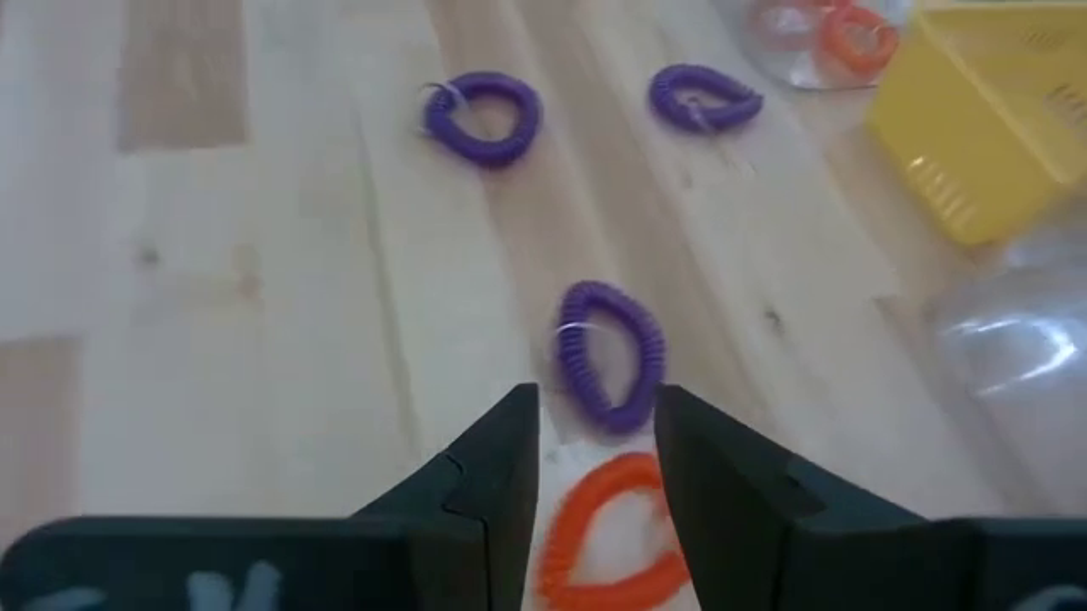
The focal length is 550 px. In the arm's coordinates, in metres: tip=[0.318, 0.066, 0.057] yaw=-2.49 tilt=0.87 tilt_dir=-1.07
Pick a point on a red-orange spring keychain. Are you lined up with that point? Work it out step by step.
Red-orange spring keychain: at (629, 474)
Going straight down, the gripper lands at: (538, 477)
Error right in the image ≈ 0.029 m
Error up in the image ≈ 0.002 m
Image right, in the arm's axes = (cos(yaw), sin(yaw)) = (cos(-2.49), sin(-2.49)) = (-0.795, -0.606)
Image up, in the arm's axes = (-sin(yaw), cos(yaw)) = (0.606, -0.795)
Move = error right × image right + error up × image up = 0.029 × (-0.795, -0.606) + 0.002 × (0.606, -0.795) = (-0.022, -0.019) m
Goal = tip + move = (0.318, 0.066) + (-0.022, -0.019) = (0.296, 0.047) m
Length of the move = √((-0.022)² + (-0.019)²) = 0.029 m
Lined up (within 0.02 m)? 0.029 ≥ 0.02, so no
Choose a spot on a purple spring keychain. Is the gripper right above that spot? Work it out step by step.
Purple spring keychain: at (590, 296)
Going straight down, the gripper lands at: (538, 477)
Error right in the image ≈ 0.018 m
Error up in the image ≈ 0.064 m
Image right, in the arm's axes = (cos(yaw), sin(yaw)) = (cos(-2.49), sin(-2.49)) = (-0.795, -0.606)
Image up, in the arm's axes = (-sin(yaw), cos(yaw)) = (0.606, -0.795)
Move = error right × image right + error up × image up = 0.018 × (-0.795, -0.606) + 0.064 × (0.606, -0.795) = (0.024, -0.062) m
Goal = tip + move = (0.318, 0.066) + (0.024, -0.062) = (0.342, 0.004) m
Length of the move = √(0.024² + (-0.062)²) = 0.066 m
Lined up (within 0.02 m)? 0.066 ≥ 0.02, so no
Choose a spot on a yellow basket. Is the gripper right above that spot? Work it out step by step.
Yellow basket: at (979, 107)
Going straight down, the gripper lands at: (538, 477)
Error right in the image ≈ 0.177 m
Error up in the image ≈ 0.148 m
Image right, in the arm's axes = (cos(yaw), sin(yaw)) = (cos(-2.49), sin(-2.49)) = (-0.795, -0.606)
Image up, in the arm's axes = (-sin(yaw), cos(yaw)) = (0.606, -0.795)
Move = error right × image right + error up × image up = 0.177 × (-0.795, -0.606) + 0.148 × (0.606, -0.795) = (-0.051, -0.225) m
Goal = tip + move = (0.318, 0.066) + (-0.051, -0.225) = (0.267, -0.159) m
Length of the move = √((-0.051)² + (-0.225)²) = 0.231 m
Lined up (within 0.02 m)? 0.231 ≥ 0.02, so no
